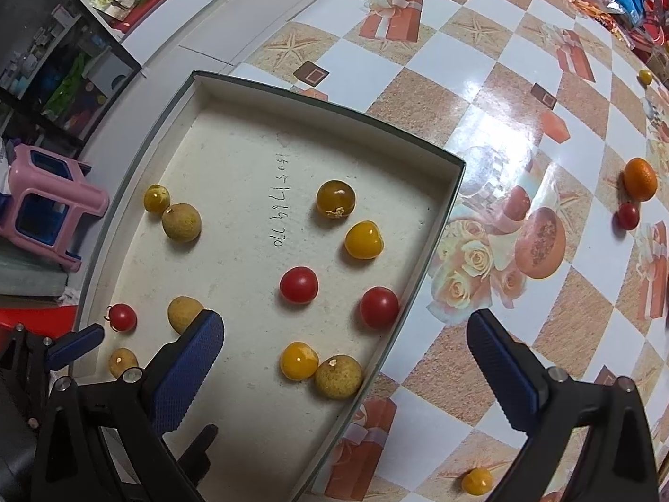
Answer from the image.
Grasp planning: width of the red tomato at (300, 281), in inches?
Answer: I'd put it at 0.8 in.
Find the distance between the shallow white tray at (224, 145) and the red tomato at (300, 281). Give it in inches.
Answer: About 4.7 in, straight-line.
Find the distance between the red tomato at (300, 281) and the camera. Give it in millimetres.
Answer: 156 mm.
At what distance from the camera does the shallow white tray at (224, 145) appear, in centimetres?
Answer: Its depth is about 19.8 cm.
